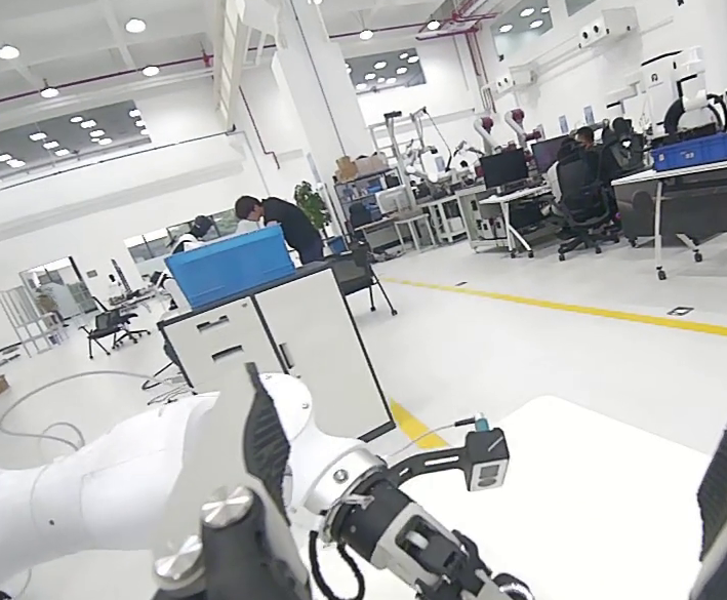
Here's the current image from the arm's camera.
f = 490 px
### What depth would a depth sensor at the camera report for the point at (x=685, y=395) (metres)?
approximately 1.69 meters

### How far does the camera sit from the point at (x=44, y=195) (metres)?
approximately 6.52 meters

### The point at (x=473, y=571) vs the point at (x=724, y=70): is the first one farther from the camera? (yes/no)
no

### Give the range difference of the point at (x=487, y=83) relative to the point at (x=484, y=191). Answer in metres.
approximately 0.94 meters

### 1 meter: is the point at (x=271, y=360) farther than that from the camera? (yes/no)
yes

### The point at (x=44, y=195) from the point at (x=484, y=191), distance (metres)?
approximately 5.23 meters

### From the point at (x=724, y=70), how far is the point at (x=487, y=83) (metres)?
approximately 3.02 meters

